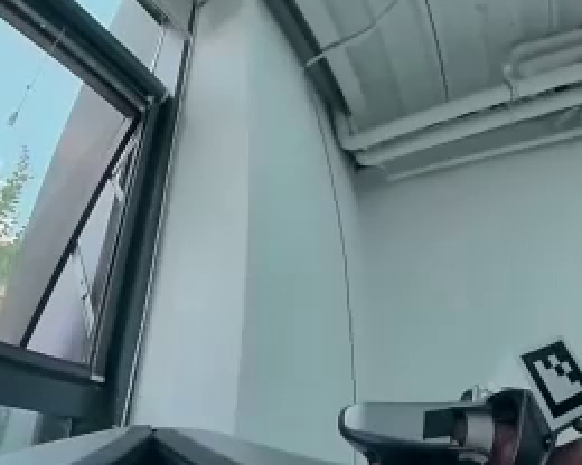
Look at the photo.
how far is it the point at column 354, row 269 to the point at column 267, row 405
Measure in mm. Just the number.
1039

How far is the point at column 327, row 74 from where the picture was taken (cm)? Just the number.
193.7

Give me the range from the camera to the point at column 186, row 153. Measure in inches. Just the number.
31.3

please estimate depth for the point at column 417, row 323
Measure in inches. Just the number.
71.4

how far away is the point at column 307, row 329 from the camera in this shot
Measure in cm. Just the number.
80.3

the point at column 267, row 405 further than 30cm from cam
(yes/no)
Yes

